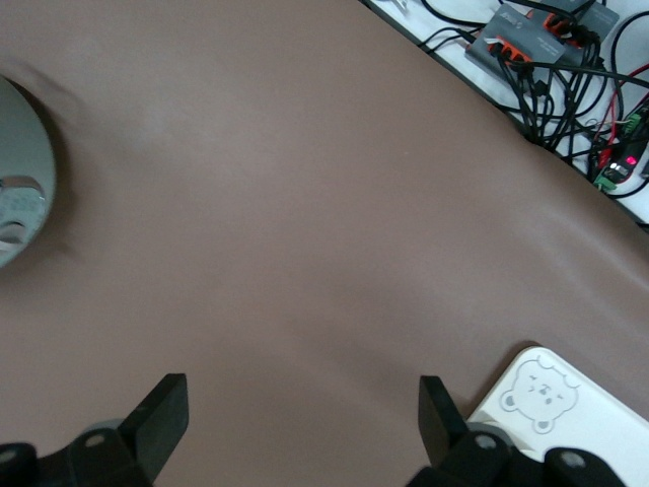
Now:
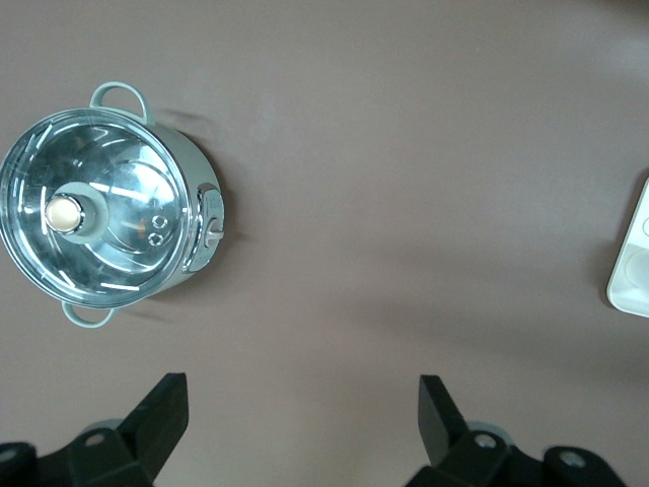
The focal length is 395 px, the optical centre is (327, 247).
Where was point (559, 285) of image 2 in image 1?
[400, 430]
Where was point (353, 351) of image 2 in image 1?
hidden
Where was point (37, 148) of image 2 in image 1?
out of view
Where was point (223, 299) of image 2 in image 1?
[14, 314]
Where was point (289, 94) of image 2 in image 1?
[185, 113]
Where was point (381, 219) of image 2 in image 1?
[237, 292]
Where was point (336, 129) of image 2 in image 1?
[223, 173]
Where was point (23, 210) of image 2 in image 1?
out of view
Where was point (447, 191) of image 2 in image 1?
[320, 289]
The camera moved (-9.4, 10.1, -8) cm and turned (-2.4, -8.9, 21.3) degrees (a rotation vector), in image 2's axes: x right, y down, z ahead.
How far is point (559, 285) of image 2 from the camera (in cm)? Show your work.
Same point in image 1: (400, 430)
Lens distortion: small
Corrected for the turn = (400, 430) rotated by (2.4, 8.9, -21.3) degrees = (525, 368)
Shift in y = 368 - 285 = 83 px
Pixels from centre = 368 - 247 = 121 px
Depth = (focal length * move down - pixels from centre * move ahead) / shift = (395 * 10.1 - 121 * (-8)) / 83 = (3989.5 - (-968)) / 83 = 4957.5 / 83 = 59.7 cm
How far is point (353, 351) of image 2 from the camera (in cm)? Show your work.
Same point in image 1: hidden, so can't triangulate
Estimated depth ≈ 62.3 cm
